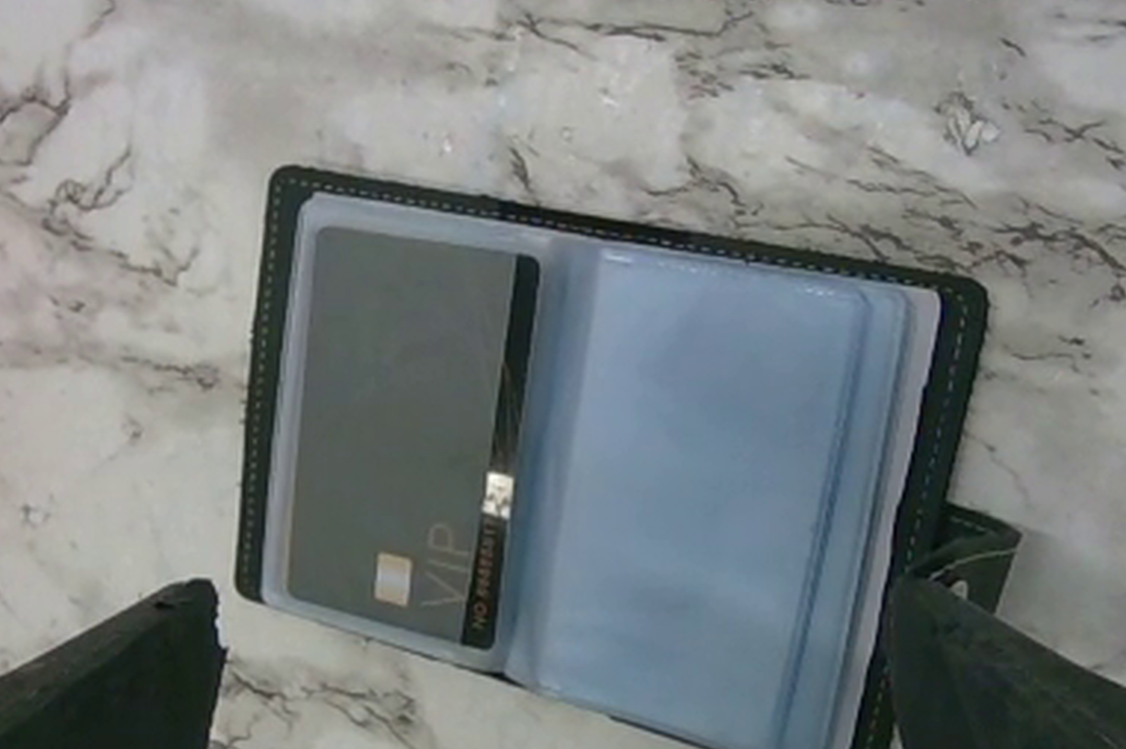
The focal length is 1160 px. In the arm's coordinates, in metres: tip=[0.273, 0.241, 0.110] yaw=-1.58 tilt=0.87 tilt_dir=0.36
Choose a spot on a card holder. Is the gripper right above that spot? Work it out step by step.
Card holder: at (705, 482)
Going straight down, the gripper lands at: (739, 525)
Offset right in the picture ≈ -0.007 m
Offset up in the picture ≈ 0.009 m
Picture right, in the arm's axes = (cos(yaw), sin(yaw)) = (cos(-1.58), sin(-1.58)) = (-0.009, -1.000)
Picture up, in the arm's axes = (-sin(yaw), cos(yaw)) = (1.000, -0.009)
Move = offset right × picture right + offset up × picture up = -0.007 × (-0.009, -1.000) + 0.009 × (1.000, -0.009) = (0.009, 0.007) m
Target = tip + move = (0.273, 0.241) + (0.009, 0.007) = (0.282, 0.248) m
Distance to move = √(0.009² + 0.007²) = 0.011 m
Lined up (within 0.02 m)? 0.011 < 0.02, so yes
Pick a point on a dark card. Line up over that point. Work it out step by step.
Dark card: at (408, 437)
Going straight down, the gripper lands at: (739, 525)
Offset right in the picture ≈ -0.074 m
Offset up in the picture ≈ 0.017 m
Picture right, in the arm's axes = (cos(yaw), sin(yaw)) = (cos(-1.58), sin(-1.58)) = (-0.009, -1.000)
Picture up, in the arm's axes = (-sin(yaw), cos(yaw)) = (1.000, -0.009)
Move = offset right × picture right + offset up × picture up = -0.074 × (-0.009, -1.000) + 0.017 × (1.000, -0.009) = (0.018, 0.074) m
Target = tip + move = (0.273, 0.241) + (0.018, 0.074) = (0.291, 0.315) m
Distance to move = √(0.018² + 0.074²) = 0.076 m
Lined up already (within 0.02 m)? 0.076 ≥ 0.02, so no
